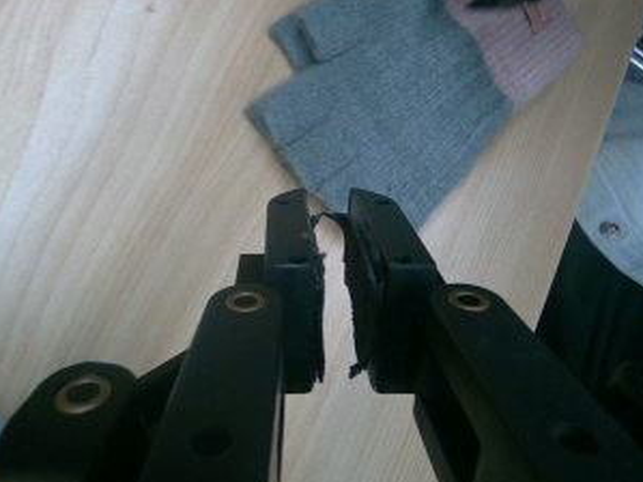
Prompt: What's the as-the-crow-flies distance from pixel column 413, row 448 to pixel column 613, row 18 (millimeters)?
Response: They're about 268 mm apart.

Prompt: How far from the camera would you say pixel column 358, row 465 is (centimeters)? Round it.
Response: Roughly 20 cm from the viewpoint.

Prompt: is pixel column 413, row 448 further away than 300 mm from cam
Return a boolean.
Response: false

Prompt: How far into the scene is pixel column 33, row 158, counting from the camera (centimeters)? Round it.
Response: Roughly 18 cm.

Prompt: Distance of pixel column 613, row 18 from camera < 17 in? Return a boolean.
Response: true

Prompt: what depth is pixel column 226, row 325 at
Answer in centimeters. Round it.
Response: 7 cm.

